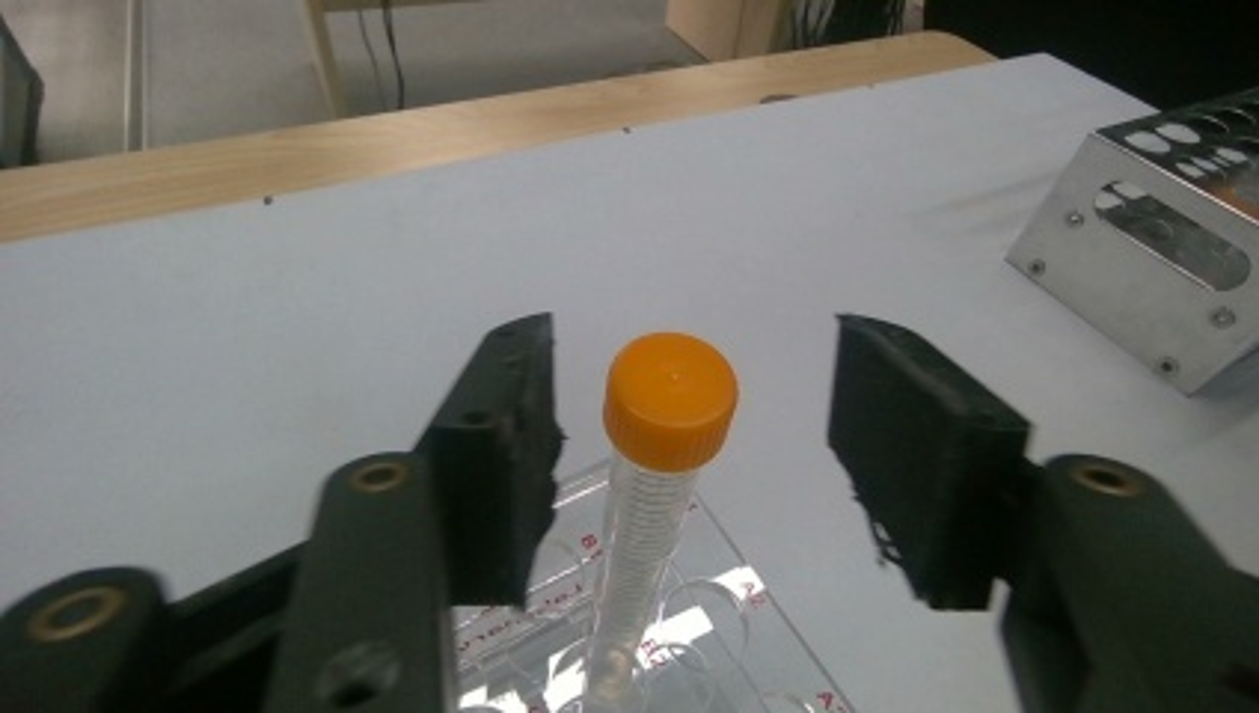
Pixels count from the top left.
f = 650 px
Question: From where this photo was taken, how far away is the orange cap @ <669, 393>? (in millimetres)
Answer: approximately 99 mm

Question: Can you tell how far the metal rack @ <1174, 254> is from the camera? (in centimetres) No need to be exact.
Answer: approximately 27 cm

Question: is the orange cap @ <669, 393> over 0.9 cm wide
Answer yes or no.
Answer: yes

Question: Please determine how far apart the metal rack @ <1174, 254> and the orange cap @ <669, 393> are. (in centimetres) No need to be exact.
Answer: approximately 29 cm

